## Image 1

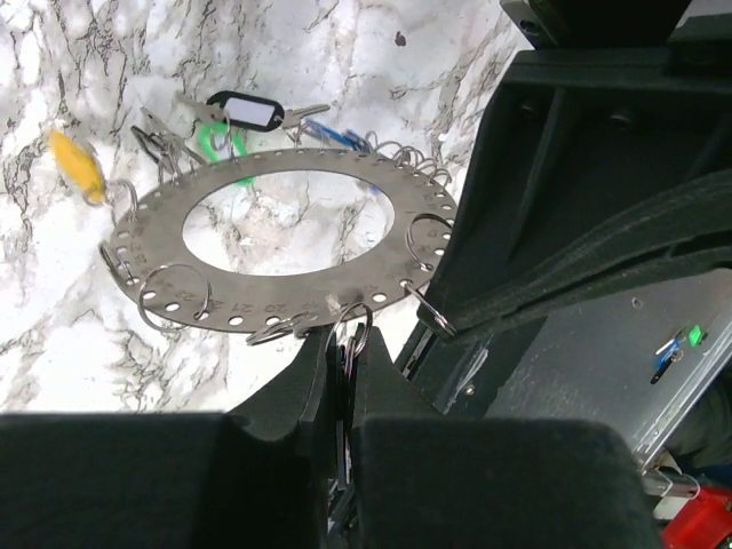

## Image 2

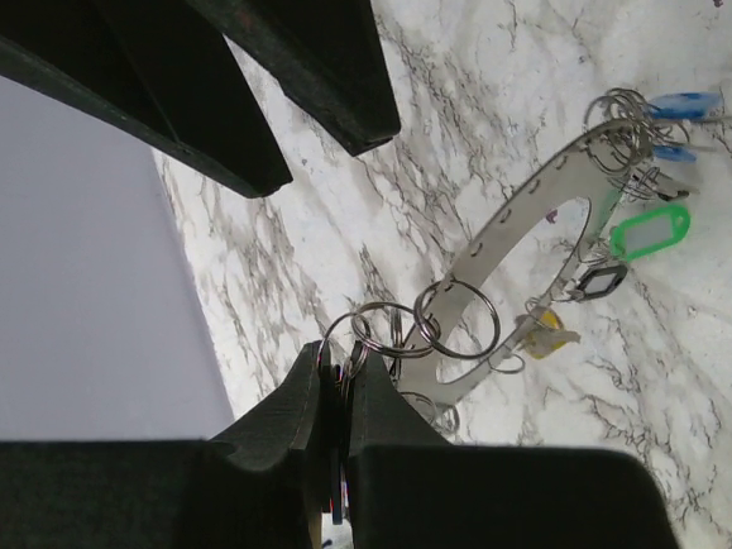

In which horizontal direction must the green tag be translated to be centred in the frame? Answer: left
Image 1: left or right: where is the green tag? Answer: left
